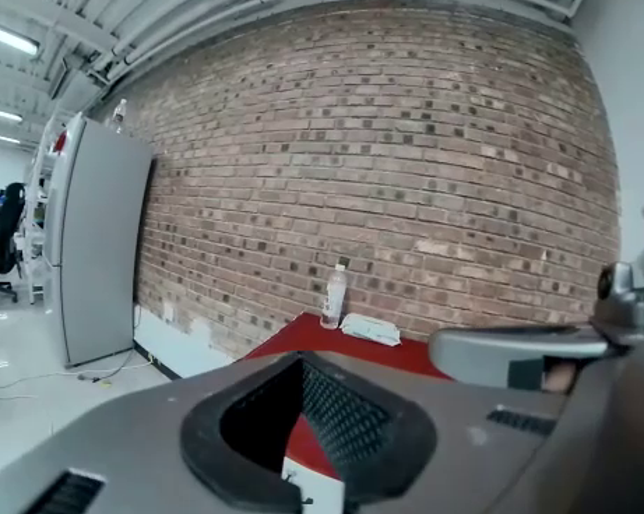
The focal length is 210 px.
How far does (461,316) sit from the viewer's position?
71.6 cm

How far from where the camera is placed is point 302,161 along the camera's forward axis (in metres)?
0.854

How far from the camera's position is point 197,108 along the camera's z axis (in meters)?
1.013

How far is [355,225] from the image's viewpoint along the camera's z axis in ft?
2.651

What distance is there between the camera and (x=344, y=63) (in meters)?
0.786

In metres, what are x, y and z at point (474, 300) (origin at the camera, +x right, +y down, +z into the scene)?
(0.565, 0.164, 0.704)

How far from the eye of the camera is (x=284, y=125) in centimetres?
86.9

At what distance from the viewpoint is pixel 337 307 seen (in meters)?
0.712

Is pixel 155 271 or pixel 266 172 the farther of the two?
pixel 155 271

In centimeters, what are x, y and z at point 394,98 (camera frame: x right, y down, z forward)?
(32.2, -65.7, 74.5)

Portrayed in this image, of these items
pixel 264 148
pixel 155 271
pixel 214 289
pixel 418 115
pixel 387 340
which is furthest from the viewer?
pixel 155 271

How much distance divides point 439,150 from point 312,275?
70.5 cm

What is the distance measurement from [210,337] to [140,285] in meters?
0.746

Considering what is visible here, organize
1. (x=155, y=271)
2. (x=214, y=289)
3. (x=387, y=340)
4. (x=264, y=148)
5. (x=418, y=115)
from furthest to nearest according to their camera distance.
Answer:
(x=155, y=271)
(x=214, y=289)
(x=264, y=148)
(x=418, y=115)
(x=387, y=340)

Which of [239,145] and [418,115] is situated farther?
[239,145]

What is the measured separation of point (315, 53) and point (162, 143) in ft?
3.764

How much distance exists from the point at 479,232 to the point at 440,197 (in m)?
0.193

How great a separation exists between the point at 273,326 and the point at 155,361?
0.964 meters

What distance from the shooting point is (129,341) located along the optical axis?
3.638 feet

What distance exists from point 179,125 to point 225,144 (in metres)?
0.517

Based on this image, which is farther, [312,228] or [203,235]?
[203,235]

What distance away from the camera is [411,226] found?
757 mm

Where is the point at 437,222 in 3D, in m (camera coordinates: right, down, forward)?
(0.426, -0.121, 0.732)
